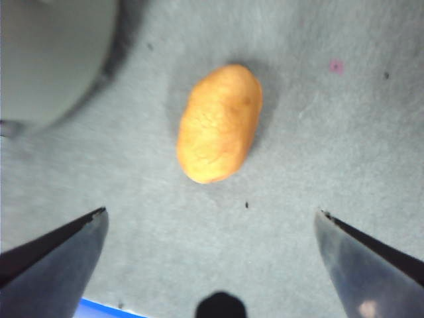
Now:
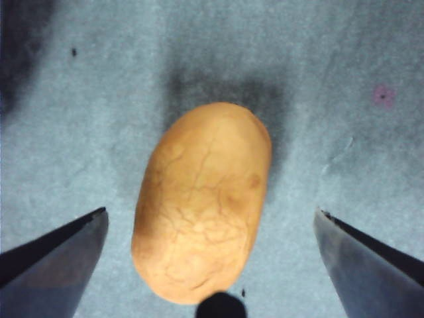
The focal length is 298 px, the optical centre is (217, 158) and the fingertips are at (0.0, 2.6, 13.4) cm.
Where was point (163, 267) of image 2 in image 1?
[194, 150]
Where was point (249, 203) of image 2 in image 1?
[243, 111]
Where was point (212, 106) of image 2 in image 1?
[226, 65]
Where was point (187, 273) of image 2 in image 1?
[207, 153]
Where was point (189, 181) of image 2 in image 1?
[210, 98]
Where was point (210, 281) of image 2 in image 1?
[220, 159]
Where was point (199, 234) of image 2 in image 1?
[214, 128]
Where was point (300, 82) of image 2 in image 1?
[283, 59]
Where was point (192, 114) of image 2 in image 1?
[215, 70]
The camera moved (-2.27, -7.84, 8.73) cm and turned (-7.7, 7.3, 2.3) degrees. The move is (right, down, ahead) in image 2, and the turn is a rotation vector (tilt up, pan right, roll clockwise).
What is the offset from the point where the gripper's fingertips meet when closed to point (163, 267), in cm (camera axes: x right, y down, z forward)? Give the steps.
In image 1: (194, 150)
Lens distortion: small
Corrected for the turn = (194, 150) rotated by (7.7, -7.3, -2.3) degrees = (153, 111)
Parallax in y = 111 − 267 = -156 px
Pixels from centre = 111 − 158 = -47 px
Depth = (focal length × move down − pixels from centre × move ahead) / parallax = (298 × (-7.84) − (-47) × 8.73) / (-156) = (-2336.32 − (-410.31)) / (-156) = -1926.01 / (-156) = 12.3 cm
Right of the camera = (x − centre x) × depth / focal length = (163 − 217) × 12.3 / 298 = -2.2 cm
Down from the camera = (y − centre y) × depth / focal length = (267 − 158) × 12.3 / 298 = 4.5 cm
From the fingertips = (right, down, depth) − fingertips = (-2.2, 4.5, 12.3) − (0.0, 2.6, 13.4) = (-2.2, 1.9, -1.1) cm
If I closed now, would that point be between the fingertips? maybe
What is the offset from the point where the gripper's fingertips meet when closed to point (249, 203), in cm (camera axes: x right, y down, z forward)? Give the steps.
In image 1: (243, 111)
Lens distortion: small
Corrected for the turn = (243, 111) rotated by (7.7, -7.3, -2.3) degrees = (202, 69)
Parallax in y = 69 − 203 = -134 px
Pixels from centre = 69 − 158 = -89 px
Depth = (focal length × move down − pixels from centre × move ahead) / parallax = (298 × (-7.84) − (-89) × 8.73) / (-134) = (-2336.32 − (-776.97)) / (-134) = -1559.35 / (-134) = 11.6 cm
Right of the camera = (x − centre x) × depth / focal length = (249 − 217) × 11.6 / 298 = 1.2 cm
Down from the camera = (y − centre y) × depth / focal length = (203 − 158) × 11.6 / 298 = 1.8 cm
From the fingertips = (right, down, depth) − fingertips = (1.2, 1.8, 11.6) − (0.0, 2.6, 13.4) = (1.2, -0.8, -1.8) cm
If I closed now, would that point be between the fingertips? maybe
